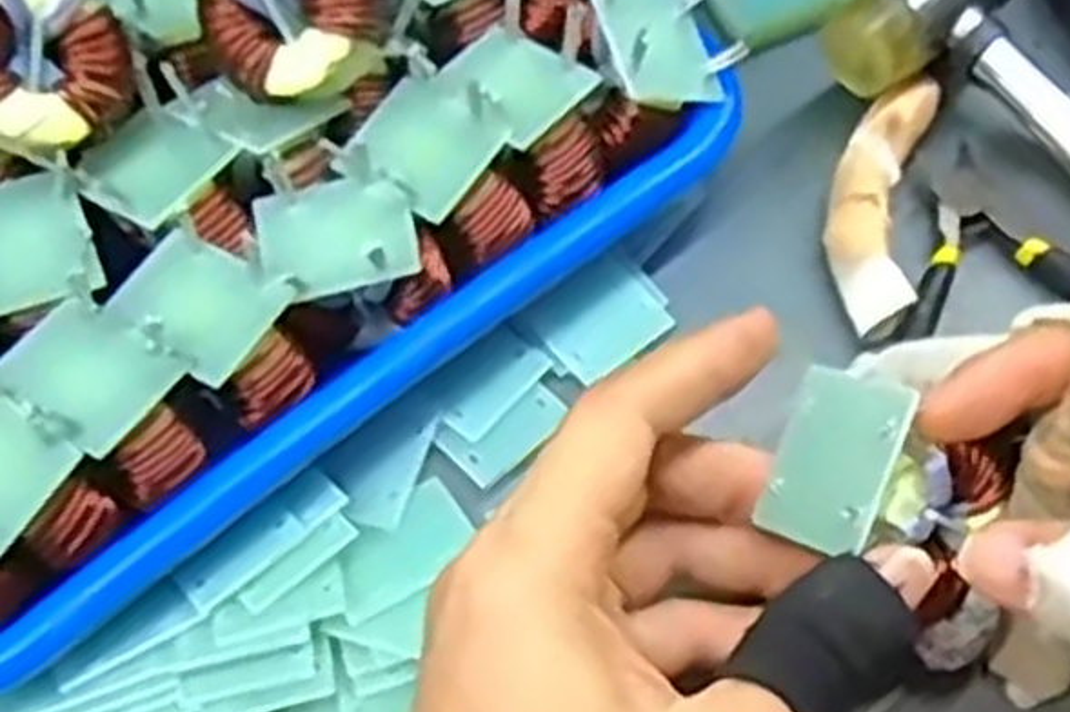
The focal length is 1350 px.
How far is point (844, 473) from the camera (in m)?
0.264
